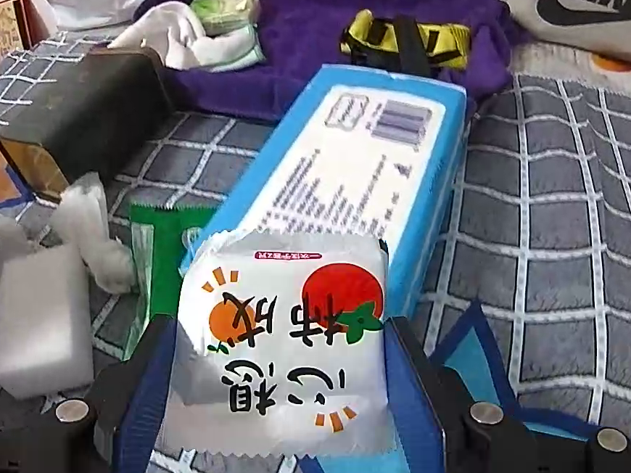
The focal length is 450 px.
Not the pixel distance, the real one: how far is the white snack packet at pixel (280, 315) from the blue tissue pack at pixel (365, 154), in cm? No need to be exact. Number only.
11

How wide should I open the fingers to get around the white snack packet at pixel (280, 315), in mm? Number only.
52

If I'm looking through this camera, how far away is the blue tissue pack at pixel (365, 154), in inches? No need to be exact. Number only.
8

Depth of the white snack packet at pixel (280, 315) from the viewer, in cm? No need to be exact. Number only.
11

